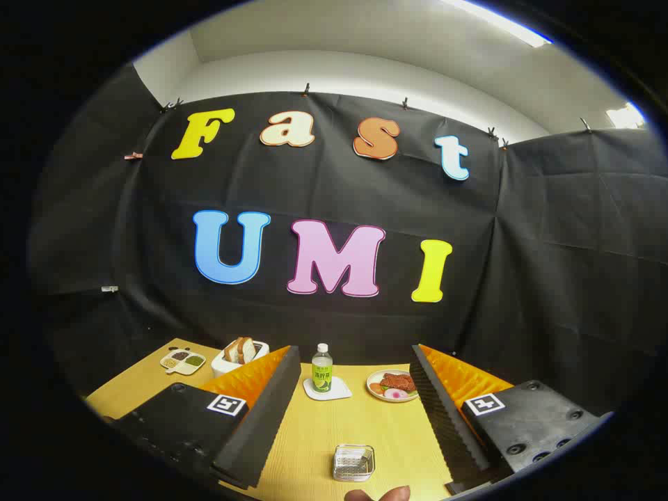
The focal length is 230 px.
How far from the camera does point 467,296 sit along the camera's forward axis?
35.35 inches

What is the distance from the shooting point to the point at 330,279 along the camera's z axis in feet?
2.810

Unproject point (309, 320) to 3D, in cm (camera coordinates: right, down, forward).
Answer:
(-10.2, 31.3, 85.7)

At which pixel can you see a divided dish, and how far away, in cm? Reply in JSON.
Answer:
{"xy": [183, 361], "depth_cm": 61.7}

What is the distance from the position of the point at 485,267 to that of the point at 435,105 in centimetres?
100.3

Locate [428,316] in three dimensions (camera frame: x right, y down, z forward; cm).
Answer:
(40.2, 32.5, 88.5)

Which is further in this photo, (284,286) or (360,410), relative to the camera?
(284,286)

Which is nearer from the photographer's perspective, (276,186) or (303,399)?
(303,399)

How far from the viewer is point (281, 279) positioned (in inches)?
33.43

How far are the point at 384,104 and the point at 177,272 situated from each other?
4.177 feet

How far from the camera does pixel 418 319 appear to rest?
88.2 cm

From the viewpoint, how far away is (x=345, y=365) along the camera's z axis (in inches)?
33.94

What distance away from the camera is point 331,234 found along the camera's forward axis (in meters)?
0.854

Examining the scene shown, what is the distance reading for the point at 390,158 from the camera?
859 mm

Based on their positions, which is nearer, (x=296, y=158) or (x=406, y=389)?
(x=406, y=389)

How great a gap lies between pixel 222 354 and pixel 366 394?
461 mm

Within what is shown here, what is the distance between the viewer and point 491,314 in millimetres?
834

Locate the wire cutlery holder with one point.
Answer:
(353, 462)

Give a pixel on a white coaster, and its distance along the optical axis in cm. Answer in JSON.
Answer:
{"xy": [339, 392], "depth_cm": 58.4}

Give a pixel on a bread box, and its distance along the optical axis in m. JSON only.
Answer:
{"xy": [240, 355], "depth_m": 0.539}

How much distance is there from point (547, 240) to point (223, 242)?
1348 mm
